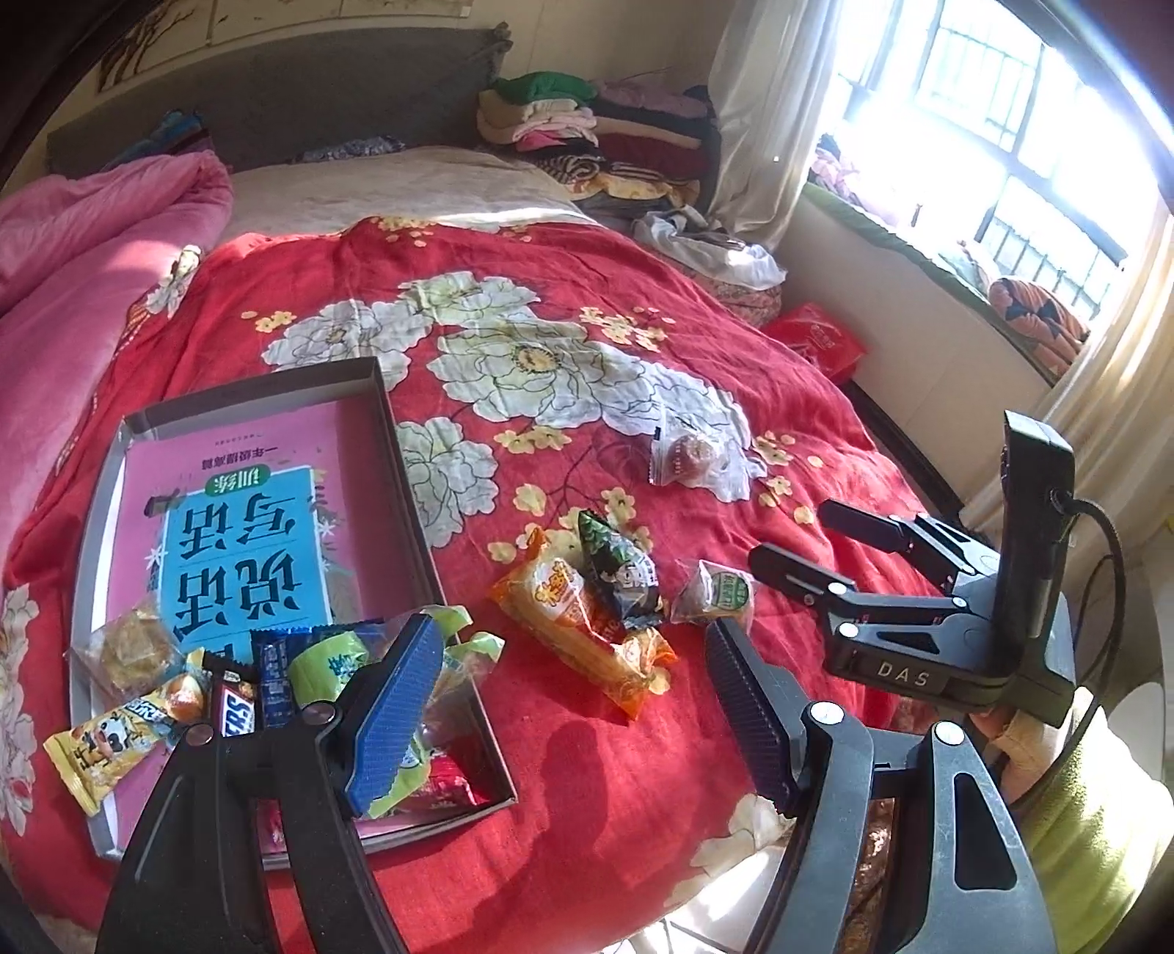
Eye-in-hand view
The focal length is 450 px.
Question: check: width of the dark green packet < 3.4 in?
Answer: yep

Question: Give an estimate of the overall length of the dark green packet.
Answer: Around 2.1 in long.

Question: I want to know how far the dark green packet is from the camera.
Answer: 8.9 in from the camera.

